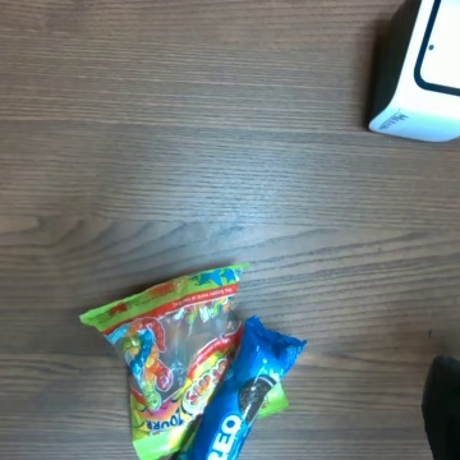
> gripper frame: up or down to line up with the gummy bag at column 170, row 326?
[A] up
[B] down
[B] down
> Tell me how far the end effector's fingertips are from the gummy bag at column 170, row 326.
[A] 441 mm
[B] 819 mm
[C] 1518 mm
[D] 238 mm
[D] 238 mm
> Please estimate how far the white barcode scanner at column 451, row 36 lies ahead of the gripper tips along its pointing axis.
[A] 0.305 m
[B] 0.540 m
[A] 0.305 m
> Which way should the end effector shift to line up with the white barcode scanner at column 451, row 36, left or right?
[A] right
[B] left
[A] right
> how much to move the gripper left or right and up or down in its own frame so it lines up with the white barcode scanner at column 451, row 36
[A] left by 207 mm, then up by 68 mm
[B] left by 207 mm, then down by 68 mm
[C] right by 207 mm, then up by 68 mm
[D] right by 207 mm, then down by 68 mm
[C] right by 207 mm, then up by 68 mm
